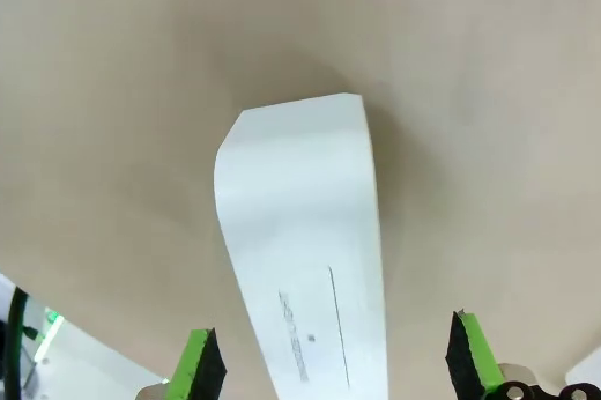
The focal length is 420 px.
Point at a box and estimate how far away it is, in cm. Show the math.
Pixel: (306, 259)
Edges: (232, 266), (380, 253)
Span in pixels = √((380 − 232)² + (266 − 253)²) = 149 px
Physical span ≈ 4.7 cm
Distance = focal length × physical span / span in pixels = 420 × 4.7 / 149 = 13.2 cm
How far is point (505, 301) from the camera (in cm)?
23.4
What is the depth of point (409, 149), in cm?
18.9
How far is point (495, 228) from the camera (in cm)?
20.9
